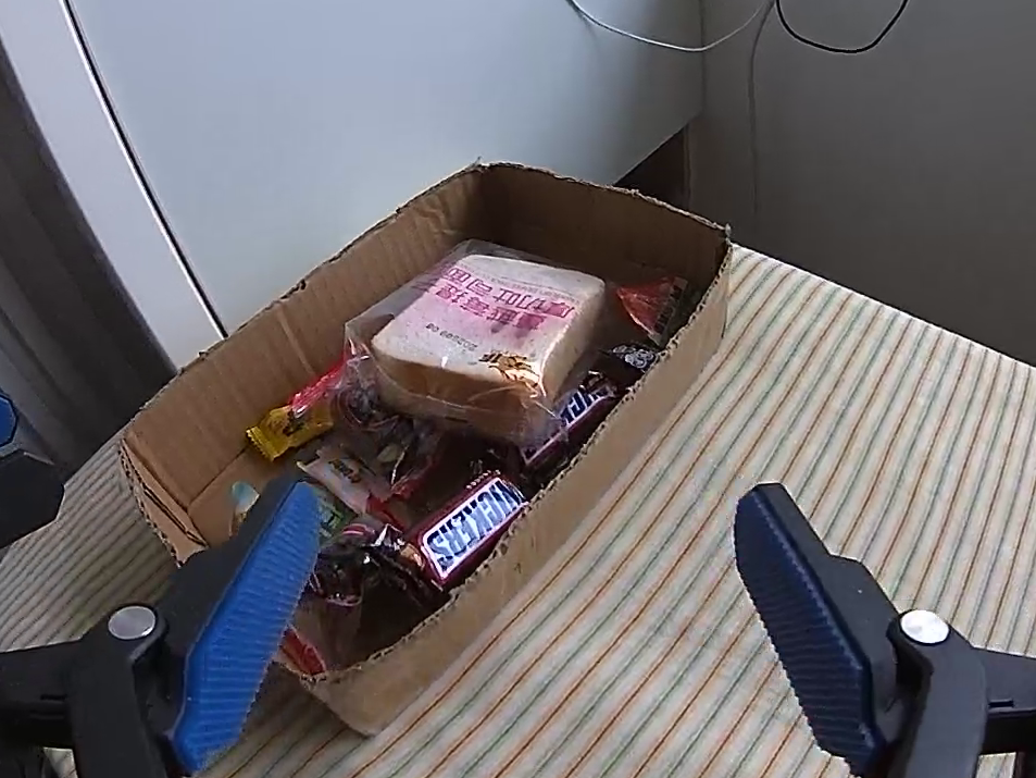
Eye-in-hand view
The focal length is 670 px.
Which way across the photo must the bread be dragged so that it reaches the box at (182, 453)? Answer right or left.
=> left
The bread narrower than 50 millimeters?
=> no
